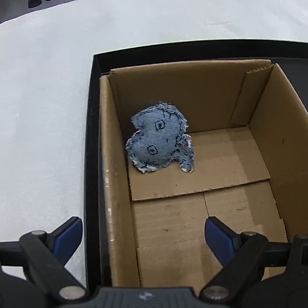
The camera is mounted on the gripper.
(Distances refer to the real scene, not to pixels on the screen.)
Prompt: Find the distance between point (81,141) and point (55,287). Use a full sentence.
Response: The segment joining point (81,141) and point (55,287) has a length of 236 millimeters.

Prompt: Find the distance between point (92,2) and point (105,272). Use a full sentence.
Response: The segment joining point (92,2) and point (105,272) has a length of 556 millimeters.

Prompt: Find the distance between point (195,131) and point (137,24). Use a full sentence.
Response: The segment joining point (195,131) and point (137,24) has a length of 281 millimeters.

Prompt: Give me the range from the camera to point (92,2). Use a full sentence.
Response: From where the picture was taken, point (92,2) is about 489 millimeters away.

